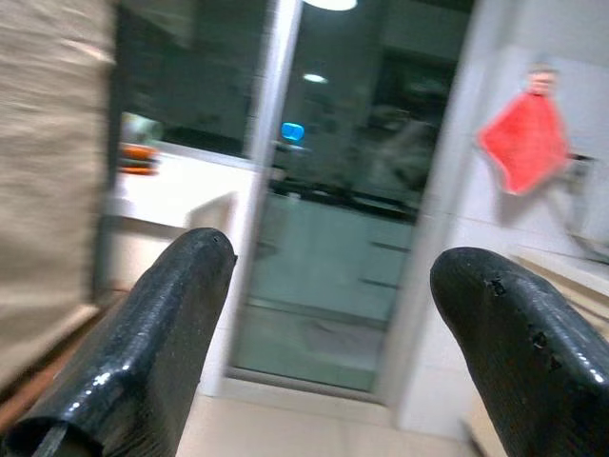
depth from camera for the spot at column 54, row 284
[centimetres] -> It's about 42.6 centimetres away.
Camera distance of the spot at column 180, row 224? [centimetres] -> The camera is 66.3 centimetres from the spot at column 180, row 224.
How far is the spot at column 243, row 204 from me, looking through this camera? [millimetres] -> Maybe 1102 millimetres.
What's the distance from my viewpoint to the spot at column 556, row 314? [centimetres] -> I'd say 6.5 centimetres.
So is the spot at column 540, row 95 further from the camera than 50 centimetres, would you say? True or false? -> true
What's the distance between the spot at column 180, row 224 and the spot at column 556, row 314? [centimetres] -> Roughly 64.6 centimetres.
